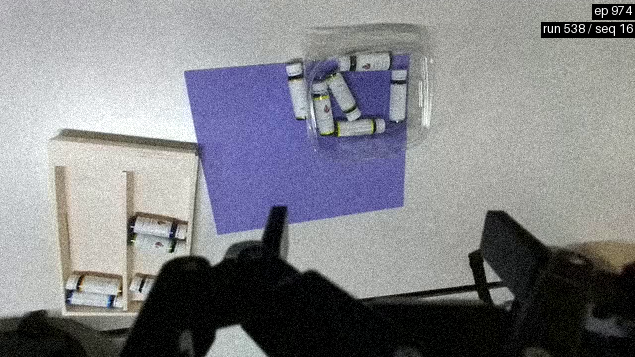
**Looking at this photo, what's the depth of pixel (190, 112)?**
Roughly 20.2in

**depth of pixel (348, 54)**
Roughly 20.2in

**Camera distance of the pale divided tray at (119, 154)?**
Roughly 19.8in

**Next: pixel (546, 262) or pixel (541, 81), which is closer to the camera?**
Pixel (546, 262)

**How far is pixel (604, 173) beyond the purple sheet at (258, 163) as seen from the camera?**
Roughly 6.7in

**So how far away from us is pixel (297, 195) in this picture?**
Roughly 23.6in

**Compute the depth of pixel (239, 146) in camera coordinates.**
Roughly 21.5in

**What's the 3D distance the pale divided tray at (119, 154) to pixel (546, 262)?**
Roughly 20.6in

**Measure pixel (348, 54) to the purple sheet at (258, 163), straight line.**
Roughly 8.3in

